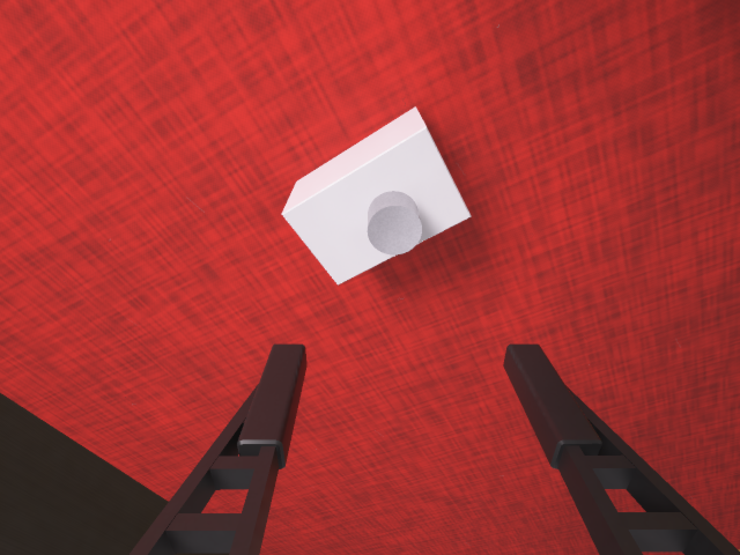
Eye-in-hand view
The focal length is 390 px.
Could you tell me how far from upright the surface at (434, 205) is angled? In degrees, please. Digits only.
90
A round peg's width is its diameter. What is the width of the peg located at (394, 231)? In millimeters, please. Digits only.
20
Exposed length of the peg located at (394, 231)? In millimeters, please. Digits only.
14
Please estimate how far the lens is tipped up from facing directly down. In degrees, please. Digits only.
34
